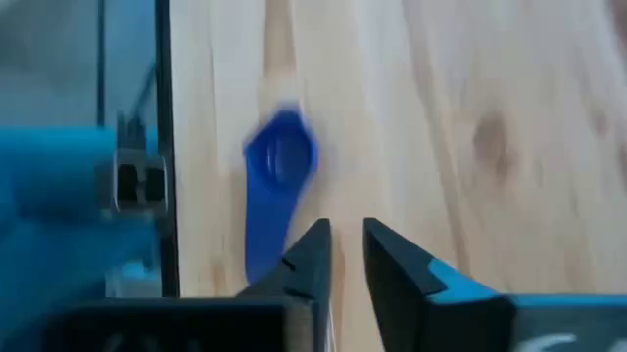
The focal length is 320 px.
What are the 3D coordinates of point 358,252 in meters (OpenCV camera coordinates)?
(0.025, 0.049, 0.207)

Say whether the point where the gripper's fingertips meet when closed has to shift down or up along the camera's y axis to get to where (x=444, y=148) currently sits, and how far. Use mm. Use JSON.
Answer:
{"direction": "up", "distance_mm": 36}

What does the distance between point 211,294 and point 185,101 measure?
17.3 cm

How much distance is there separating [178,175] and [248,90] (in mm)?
100

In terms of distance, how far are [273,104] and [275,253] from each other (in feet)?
0.376

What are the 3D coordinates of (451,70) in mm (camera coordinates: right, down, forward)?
(81, -66, 195)

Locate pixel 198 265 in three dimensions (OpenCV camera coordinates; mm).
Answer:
(-101, 73, 263)

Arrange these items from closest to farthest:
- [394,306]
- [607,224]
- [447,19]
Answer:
[394,306], [607,224], [447,19]

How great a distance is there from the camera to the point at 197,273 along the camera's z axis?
0.263 metres

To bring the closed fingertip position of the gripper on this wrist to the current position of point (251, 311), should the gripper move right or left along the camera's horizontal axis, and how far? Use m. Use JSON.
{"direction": "left", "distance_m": 0.018}

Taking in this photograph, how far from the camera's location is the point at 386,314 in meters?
0.079

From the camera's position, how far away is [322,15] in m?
0.240

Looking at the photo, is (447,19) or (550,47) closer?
(550,47)

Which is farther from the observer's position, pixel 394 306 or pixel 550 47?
pixel 550 47

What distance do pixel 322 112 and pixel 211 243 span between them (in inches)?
5.50

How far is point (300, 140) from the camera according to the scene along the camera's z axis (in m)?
0.218

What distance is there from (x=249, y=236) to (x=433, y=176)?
5.11 inches

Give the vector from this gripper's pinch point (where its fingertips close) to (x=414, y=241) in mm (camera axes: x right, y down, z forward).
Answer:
(47, 20, 84)

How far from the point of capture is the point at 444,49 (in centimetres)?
19.8

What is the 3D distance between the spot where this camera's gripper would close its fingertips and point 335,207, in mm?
108

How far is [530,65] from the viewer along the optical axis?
17.7 cm

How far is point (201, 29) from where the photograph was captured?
29.6 cm

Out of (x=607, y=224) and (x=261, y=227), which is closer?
(x=607, y=224)

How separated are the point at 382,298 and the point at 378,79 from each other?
166mm

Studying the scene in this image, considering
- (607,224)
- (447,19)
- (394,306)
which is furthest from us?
(447,19)

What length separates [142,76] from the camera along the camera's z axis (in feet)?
1.033

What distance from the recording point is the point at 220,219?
0.849 ft
